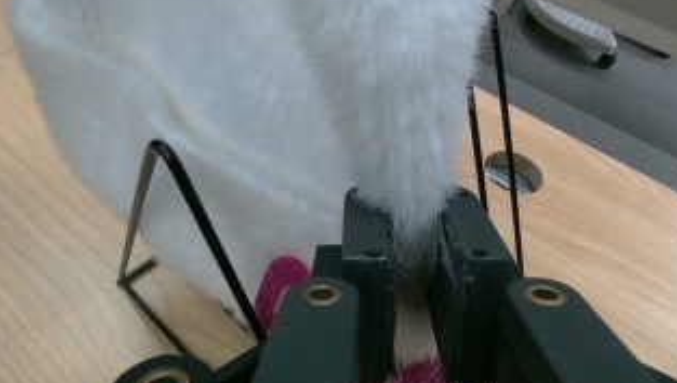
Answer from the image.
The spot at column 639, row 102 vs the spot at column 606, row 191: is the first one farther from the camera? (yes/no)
yes
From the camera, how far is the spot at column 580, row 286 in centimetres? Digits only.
30.9
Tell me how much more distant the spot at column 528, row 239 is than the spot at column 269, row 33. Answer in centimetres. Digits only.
22.2
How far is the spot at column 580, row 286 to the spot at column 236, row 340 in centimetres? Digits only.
22.7
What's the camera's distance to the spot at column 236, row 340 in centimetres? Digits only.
26.6
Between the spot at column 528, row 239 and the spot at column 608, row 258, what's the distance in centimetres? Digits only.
6.0
